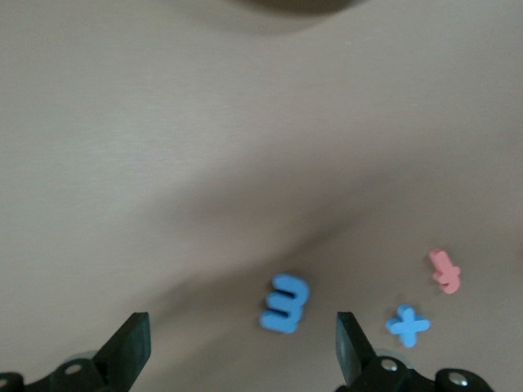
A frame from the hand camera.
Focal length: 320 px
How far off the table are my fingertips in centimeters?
About 5.0 cm.

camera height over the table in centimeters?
About 20.7 cm.

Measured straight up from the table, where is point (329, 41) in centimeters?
About 0.0 cm.

